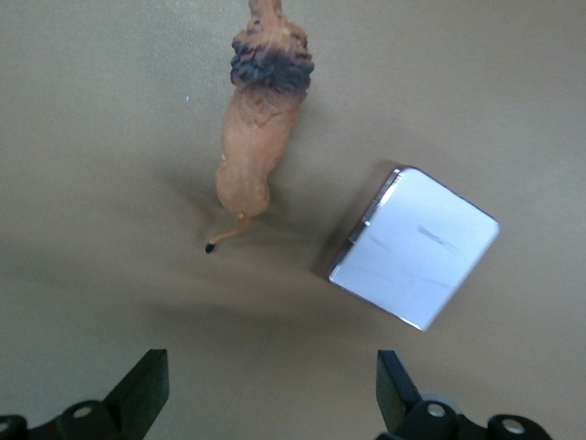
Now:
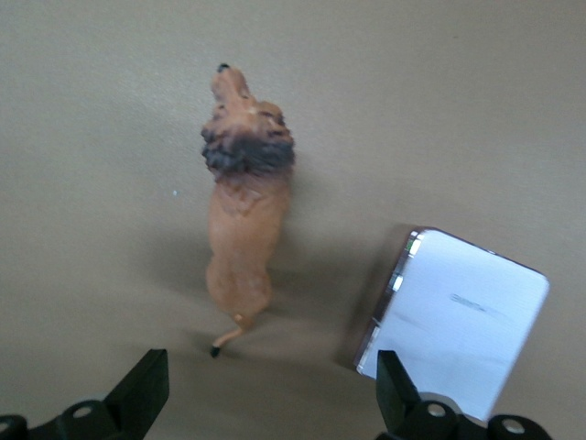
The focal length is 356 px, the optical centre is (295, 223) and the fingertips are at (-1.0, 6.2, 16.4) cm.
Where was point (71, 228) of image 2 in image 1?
[84, 117]
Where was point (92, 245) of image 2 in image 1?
[103, 136]
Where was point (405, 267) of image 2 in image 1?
[384, 198]
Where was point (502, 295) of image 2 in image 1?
[459, 233]
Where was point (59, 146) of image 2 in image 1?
[77, 32]
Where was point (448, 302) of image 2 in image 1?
[414, 232]
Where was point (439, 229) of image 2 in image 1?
[420, 170]
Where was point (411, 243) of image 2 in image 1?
[393, 178]
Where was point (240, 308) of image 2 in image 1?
[244, 208]
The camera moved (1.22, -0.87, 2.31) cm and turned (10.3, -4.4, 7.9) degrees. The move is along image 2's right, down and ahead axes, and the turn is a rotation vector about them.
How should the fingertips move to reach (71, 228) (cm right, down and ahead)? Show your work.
Match in image 1: (84, 117)
Lens distortion: small
With the camera's turn undone = (84, 117) rotated by (-10.3, 4.4, -7.9) degrees = (117, 212)
Parallax in x = 117 - 71 = 46 px
Pixels from centre = 117 - 295 = -178 px
Depth = (focal length · move right - pixels from centre · move ahead) / parallax = (356 · 1.22 - (-178) · 2.31) / 46 = (434.32 - (-411.18)) / 46 = 845.5 / 46 = 18.4 cm
Right of the camera = (x - centre x) · depth / focal length = (71 - 295) · 18.4 / 356 = -11.6 cm
Down from the camera = (y - centre y) · depth / focal length = (228 - 223) · 18.4 / 356 = 0.3 cm
Offset = (right, down, depth) - fingertips = (-11.6, 0.3, 18.4) - (-1.0, 6.2, 16.4) = (-10.6, -5.9, 2.0) cm
Between the fingers? no
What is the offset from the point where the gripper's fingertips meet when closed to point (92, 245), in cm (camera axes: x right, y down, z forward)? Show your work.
Match in image 1: (103, 136)
Lens distortion: small
With the camera's turn undone = (103, 136) rotated by (-10.3, 4.4, -7.9) degrees = (135, 227)
Parallax in x = 135 - 92 = 43 px
Pixels from centre = 135 - 295 = -160 px
Depth = (focal length · move right - pixels from centre · move ahead) / parallax = (356 · 1.22 - (-160) · 2.31) / 43 = (434.32 - (-369.6)) / 43 = 803.92 / 43 = 18.7 cm
Right of the camera = (x - centre x) · depth / focal length = (92 - 295) · 18.7 / 356 = -10.7 cm
Down from the camera = (y - centre y) · depth / focal length = (245 - 223) · 18.7 / 356 = 1.2 cm
Offset = (right, down, depth) - fingertips = (-10.7, 1.2, 18.7) - (-1.0, 6.2, 16.4) = (-9.7, -5.0, 2.3) cm
Between the fingers? no
